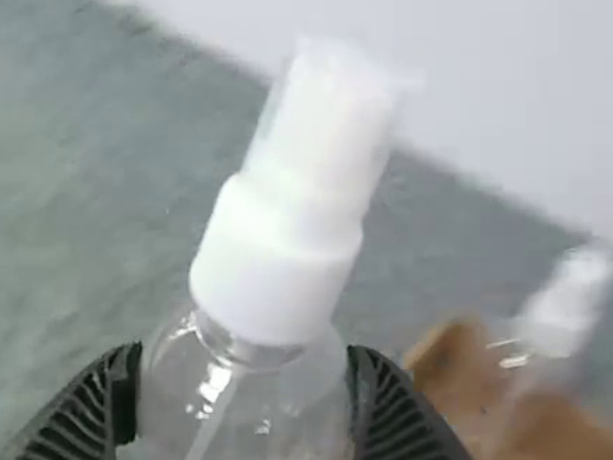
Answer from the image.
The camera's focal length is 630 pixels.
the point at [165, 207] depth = 41 centimetres
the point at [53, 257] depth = 37 centimetres
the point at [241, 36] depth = 51 centimetres
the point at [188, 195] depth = 42 centimetres
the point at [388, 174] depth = 47 centimetres
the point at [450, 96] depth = 45 centimetres
